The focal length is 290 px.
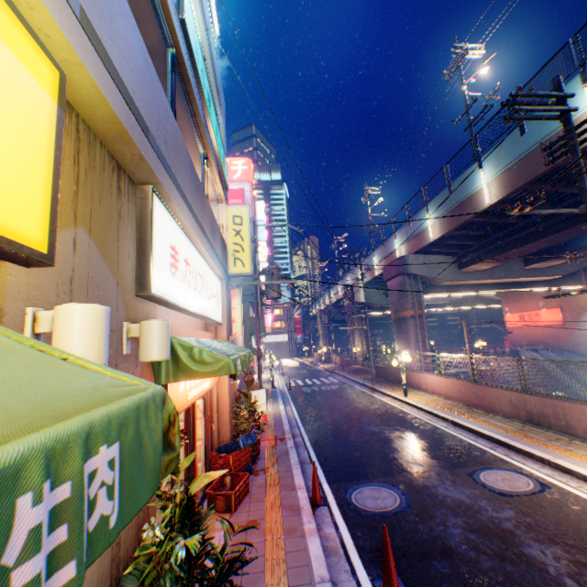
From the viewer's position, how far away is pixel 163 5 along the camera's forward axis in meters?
4.34

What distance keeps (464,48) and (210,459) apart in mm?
23069

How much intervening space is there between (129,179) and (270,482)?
23.6 feet

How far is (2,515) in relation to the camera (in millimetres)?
486

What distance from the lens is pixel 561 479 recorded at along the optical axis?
268 inches

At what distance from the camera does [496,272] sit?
22.5m

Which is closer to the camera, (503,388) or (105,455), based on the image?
(105,455)

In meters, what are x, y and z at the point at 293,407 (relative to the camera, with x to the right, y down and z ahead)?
(-0.03, 6.30, 16.20)

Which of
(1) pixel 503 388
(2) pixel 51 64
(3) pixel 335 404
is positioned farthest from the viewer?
(3) pixel 335 404

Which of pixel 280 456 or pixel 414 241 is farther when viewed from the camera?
pixel 414 241

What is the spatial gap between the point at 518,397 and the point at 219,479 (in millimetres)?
10535

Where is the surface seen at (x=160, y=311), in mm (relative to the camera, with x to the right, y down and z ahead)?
(-2189, 295, 4848)

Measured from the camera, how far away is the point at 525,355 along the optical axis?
88.1 ft

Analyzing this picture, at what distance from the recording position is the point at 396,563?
4660 mm

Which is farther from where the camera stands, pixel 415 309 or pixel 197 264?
pixel 415 309

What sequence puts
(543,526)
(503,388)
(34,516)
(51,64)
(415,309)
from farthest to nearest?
(415,309) > (503,388) > (543,526) > (51,64) > (34,516)

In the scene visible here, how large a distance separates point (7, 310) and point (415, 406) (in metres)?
15.5

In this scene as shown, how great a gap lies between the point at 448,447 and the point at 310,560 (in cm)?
656

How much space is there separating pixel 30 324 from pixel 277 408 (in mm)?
14707

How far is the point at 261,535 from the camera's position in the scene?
5.25 meters

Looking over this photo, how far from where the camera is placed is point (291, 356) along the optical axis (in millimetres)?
67375

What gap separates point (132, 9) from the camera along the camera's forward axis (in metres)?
4.36

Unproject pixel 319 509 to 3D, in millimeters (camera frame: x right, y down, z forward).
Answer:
(558, 4614, 6270)
